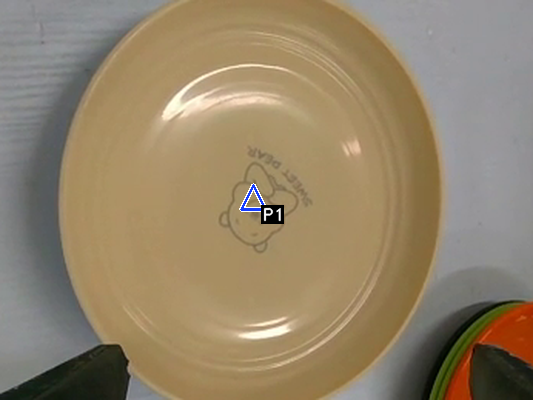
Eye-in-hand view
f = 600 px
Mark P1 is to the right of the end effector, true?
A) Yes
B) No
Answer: B)
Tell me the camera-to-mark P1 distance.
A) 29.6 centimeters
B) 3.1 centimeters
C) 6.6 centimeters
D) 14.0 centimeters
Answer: A)
